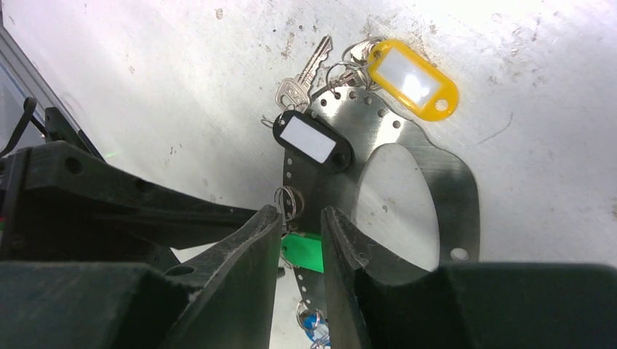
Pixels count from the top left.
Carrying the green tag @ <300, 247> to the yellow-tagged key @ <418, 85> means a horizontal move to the right in the frame.
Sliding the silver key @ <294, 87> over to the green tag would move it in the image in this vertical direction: down.
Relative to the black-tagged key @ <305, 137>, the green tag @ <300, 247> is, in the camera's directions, 0.00 metres to the left, 0.07 metres down and 0.03 metres forward.
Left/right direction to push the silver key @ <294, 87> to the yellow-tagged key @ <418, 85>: right.
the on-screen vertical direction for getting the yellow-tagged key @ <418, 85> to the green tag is down
